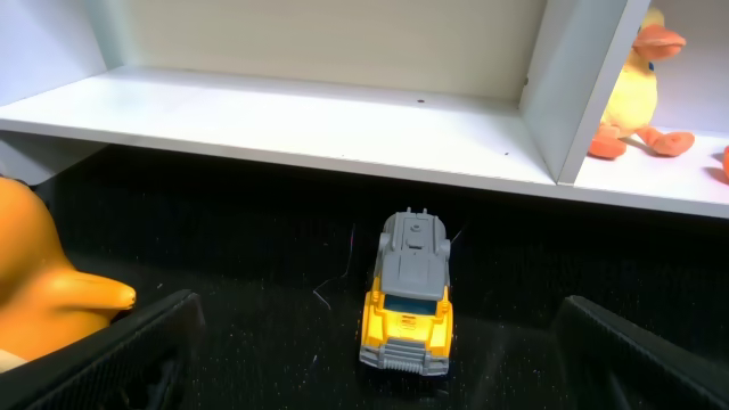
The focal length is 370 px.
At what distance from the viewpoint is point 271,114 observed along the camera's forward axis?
1.226ft

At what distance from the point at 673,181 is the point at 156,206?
48.3 centimetres

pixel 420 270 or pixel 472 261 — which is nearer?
pixel 420 270

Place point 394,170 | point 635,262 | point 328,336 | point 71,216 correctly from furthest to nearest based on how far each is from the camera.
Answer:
point 71,216 > point 635,262 > point 394,170 > point 328,336

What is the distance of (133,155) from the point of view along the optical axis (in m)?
0.504

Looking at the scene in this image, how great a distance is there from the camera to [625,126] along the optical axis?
1.038 feet

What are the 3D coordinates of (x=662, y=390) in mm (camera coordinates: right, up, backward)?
(52, -31, -62)

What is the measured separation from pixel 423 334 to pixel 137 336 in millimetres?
177

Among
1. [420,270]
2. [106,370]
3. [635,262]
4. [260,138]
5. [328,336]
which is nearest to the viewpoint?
[106,370]

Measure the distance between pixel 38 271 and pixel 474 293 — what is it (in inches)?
11.65

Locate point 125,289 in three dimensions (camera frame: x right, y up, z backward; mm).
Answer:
(-143, -52, -227)

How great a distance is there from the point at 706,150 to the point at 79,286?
1.656 ft

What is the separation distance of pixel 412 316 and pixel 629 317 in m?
0.198

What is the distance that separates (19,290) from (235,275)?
0.151 meters

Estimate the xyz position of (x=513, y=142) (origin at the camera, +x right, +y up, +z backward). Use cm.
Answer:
(14.5, 5.8, -34.0)

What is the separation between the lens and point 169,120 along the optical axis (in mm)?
355

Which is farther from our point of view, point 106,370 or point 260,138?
point 260,138

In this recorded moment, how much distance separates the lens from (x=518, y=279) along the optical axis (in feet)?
1.076

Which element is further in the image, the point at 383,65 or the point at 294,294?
the point at 383,65

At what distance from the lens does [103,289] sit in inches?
8.59

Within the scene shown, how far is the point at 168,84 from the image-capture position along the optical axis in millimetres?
442

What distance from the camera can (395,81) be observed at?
447 mm

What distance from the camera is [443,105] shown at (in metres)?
0.414
